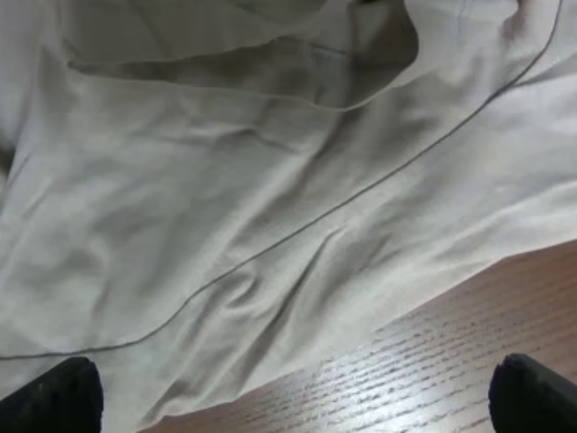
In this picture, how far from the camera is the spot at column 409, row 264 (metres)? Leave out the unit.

0.200

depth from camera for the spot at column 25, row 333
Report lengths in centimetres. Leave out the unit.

20.0

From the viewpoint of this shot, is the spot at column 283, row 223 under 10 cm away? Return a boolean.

false

